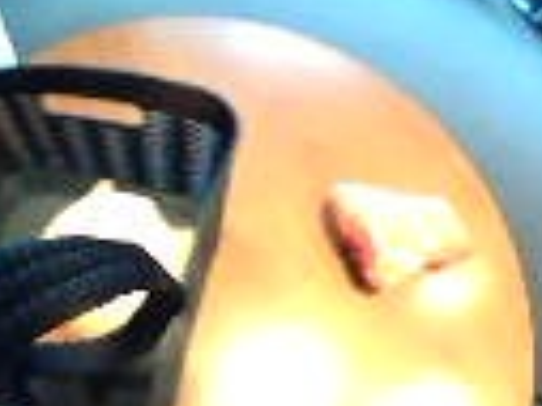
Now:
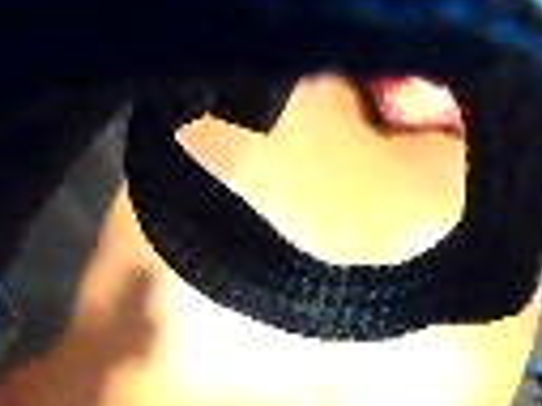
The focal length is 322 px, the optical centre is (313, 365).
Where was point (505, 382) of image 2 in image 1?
out of view
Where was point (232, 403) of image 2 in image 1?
out of view
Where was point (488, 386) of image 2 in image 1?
out of view
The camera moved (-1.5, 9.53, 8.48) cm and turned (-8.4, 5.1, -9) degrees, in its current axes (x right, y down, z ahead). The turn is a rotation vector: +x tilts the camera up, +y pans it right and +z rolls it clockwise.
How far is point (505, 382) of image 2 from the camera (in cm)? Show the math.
Match in image 1: out of view, so can't triangulate
Depth by eye: about 32.0 cm
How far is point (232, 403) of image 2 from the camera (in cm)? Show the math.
Match in image 1: out of view, so can't triangulate
Depth by eye: about 23.6 cm
